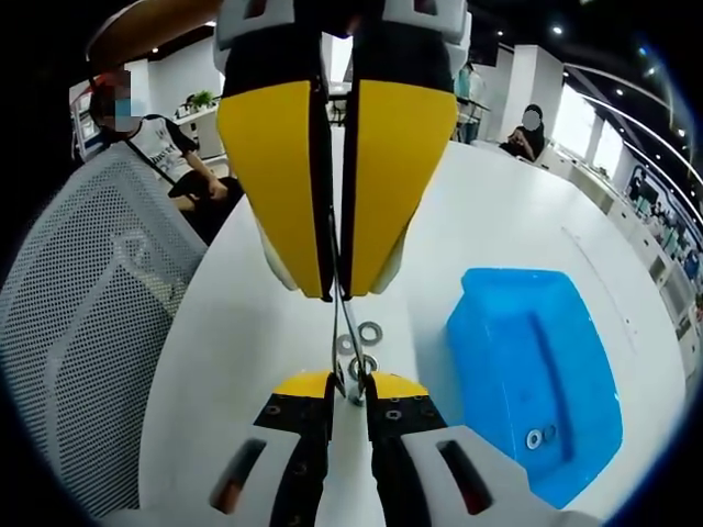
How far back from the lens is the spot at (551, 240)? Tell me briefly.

Maybe 10.7 in.

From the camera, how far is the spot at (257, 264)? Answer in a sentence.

The spot at (257, 264) sits about 8.0 in away.

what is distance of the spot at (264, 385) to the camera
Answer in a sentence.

The depth is 5.0 in.

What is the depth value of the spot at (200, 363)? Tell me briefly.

5.1 in or so.

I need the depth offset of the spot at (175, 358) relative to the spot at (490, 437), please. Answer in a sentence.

It's 1.8 in deeper.

